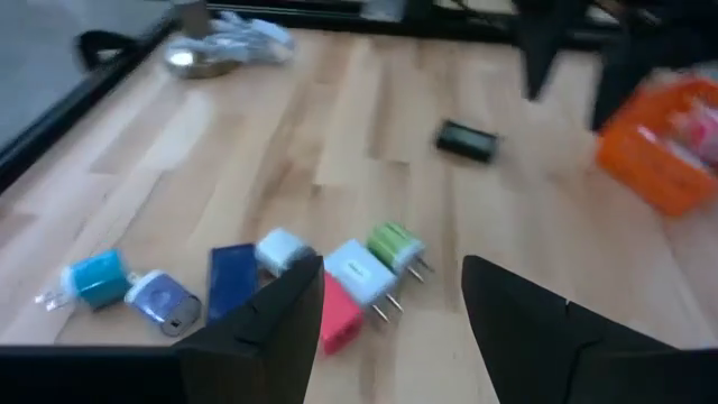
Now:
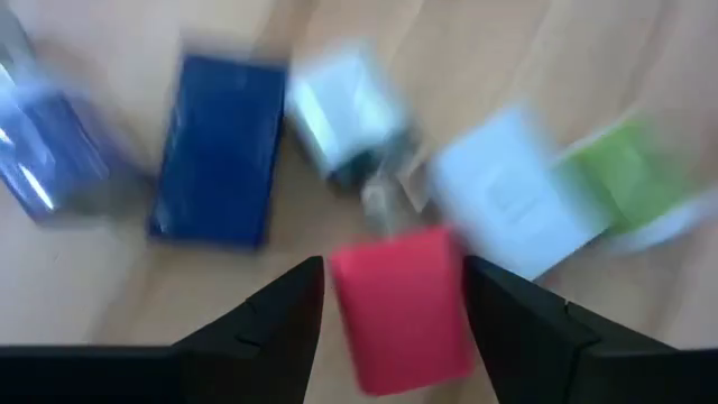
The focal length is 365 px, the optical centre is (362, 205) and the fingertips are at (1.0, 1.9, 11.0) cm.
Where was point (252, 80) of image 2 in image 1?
[241, 250]
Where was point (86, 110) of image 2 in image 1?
[175, 277]
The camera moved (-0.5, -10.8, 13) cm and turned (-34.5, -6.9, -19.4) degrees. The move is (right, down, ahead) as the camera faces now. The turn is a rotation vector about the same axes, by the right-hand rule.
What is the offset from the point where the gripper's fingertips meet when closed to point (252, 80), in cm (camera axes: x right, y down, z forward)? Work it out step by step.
In image 1: (241, 250)
Lens distortion: small
Without the rotation = (241, 250) rotated by (34.5, 6.9, 19.4) degrees = (306, -21)
Shift in y = -21 - 80 = -101 px
Pixels from centre = -21 - 205 = -226 px
Depth = (focal length × move down - pixels from centre × move ahead) / shift = (365 × (-10.8) - (-226) × 13) / (-101) = (-3942 - (-2938)) / (-101) = -1004 / (-101) = 9.9 cm
Right of the camera = (x - centre x) × depth / focal length = (252 - 362) × 9.9 / 365 = -3.0 cm
Down from the camera = (y - centre y) × depth / focal length = (80 - 205) × 9.9 / 365 = -3.4 cm
From the fingertips = (right, down, depth) - fingertips = (-3.0, -3.4, 9.9) - (1.0, 1.9, 11.0) = (-4.0, -5.3, -1.1) cm
Is that point where the fingertips would close? no
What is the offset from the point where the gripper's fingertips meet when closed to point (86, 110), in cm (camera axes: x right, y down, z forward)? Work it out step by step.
In image 1: (175, 277)
Lens distortion: small
Without the rotation = (175, 277) rotated by (34.5, 6.9, 19.4) degrees = (235, -13)
Shift in x = 235 - 86 = 149 px
Pixels from centre = 235 - 362 = -127 px
Depth = (focal length × move right - pixels from centre × move ahead) / shift = (365 × (-0.5) - (-127) × 13) / 149 = (-182.5 - (-1651)) / 149 = 1468.5 / 149 = 9.9 cm
Right of the camera = (x - centre x) × depth / focal length = (86 - 362) × 9.9 / 365 = -7.5 cm
Down from the camera = (y - centre y) × depth / focal length = (110 - 205) × 9.9 / 365 = -2.6 cm
From the fingertips = (right, down, depth) - fingertips = (-7.5, -2.6, 9.9) - (1.0, 1.9, 11.0) = (-8.5, -4.5, -1.1) cm
Is that point where the fingertips would close? no
